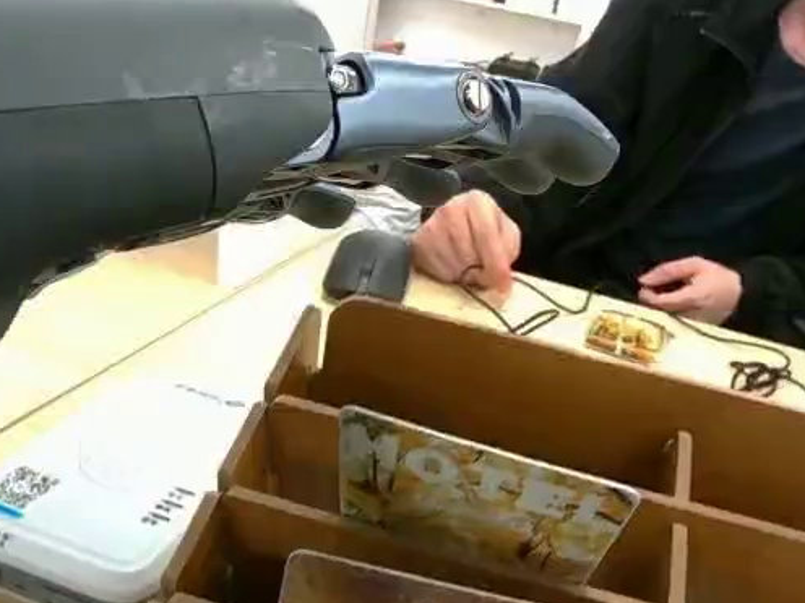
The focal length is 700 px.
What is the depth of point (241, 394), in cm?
36.9
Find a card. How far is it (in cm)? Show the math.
Location: (476, 501)
Endpoints: (341, 461), (612, 541)
Size in the image = √((612 - 341)² + (541 - 461)²) = 283 px
Real size ≈ 5.5 cm
Distance = focal length · real size / size in the image = 700 · 5.5 / 283 = 13.6 cm
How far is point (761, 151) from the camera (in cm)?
75.5
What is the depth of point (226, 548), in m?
0.158
